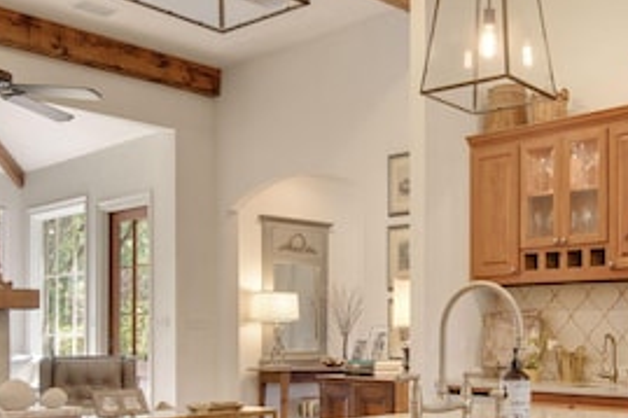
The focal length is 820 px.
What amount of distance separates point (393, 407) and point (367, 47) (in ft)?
9.16

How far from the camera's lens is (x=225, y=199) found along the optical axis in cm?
779

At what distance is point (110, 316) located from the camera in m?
9.19

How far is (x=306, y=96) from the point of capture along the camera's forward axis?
7.04 m

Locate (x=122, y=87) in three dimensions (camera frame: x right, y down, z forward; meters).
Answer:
(-1.58, -0.99, 7.44)

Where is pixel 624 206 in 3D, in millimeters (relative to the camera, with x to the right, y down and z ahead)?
(1645, -18, 4217)

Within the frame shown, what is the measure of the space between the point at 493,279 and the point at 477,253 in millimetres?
219

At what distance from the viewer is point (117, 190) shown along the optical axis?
895 centimetres

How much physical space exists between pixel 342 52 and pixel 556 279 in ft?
9.90

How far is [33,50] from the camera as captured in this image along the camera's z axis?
6.86 meters

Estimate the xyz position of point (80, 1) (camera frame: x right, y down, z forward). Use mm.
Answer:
(-1658, -1474, 6536)

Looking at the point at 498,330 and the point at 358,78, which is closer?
the point at 498,330

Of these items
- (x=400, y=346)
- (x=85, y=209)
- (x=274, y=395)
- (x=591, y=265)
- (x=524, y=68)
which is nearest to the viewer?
(x=524, y=68)

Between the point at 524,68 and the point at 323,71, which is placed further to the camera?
the point at 323,71

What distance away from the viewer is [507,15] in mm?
2857

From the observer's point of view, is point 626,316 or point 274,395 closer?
point 626,316

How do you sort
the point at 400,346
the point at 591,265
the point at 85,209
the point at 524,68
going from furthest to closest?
the point at 85,209
the point at 400,346
the point at 591,265
the point at 524,68

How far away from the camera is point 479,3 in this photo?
9.64ft

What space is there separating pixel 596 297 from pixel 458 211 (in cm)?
98

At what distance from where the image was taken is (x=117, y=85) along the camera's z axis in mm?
7415

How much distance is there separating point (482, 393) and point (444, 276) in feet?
2.42

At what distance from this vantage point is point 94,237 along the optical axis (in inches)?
367

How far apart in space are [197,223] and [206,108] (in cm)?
108
